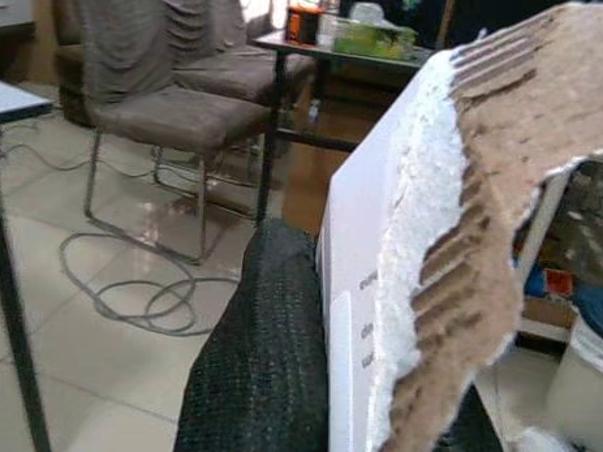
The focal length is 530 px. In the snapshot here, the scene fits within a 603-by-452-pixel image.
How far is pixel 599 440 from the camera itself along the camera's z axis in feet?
3.73

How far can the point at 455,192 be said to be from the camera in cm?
6.4

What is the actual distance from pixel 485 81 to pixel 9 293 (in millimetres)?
853

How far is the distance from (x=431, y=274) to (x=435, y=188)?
0.035 feet

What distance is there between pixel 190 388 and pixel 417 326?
0.03 metres

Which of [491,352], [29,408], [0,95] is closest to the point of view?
[491,352]

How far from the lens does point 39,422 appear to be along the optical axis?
0.88m

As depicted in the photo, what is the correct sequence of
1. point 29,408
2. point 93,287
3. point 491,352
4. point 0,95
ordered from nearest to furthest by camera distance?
1. point 491,352
2. point 0,95
3. point 29,408
4. point 93,287

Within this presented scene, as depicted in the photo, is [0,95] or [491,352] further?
[0,95]

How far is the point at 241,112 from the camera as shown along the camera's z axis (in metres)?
1.58

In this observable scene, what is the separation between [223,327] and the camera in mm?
72

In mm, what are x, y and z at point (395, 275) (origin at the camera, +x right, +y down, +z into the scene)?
(12, 6, 68)

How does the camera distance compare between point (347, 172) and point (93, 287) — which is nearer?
point (347, 172)

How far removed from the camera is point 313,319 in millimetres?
70

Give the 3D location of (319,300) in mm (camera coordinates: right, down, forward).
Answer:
(2, 10, 72)

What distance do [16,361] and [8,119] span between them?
395 mm

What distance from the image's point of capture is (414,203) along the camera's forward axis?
0.07 metres

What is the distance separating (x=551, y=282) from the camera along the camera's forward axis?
1.42 m

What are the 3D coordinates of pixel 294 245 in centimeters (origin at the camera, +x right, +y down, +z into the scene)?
(-0.1, 0.3, 8.1)

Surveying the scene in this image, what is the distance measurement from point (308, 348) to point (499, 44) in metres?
0.04

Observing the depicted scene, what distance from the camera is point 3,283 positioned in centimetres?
76.1

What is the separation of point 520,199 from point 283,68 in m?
1.25

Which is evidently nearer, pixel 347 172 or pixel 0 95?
pixel 347 172
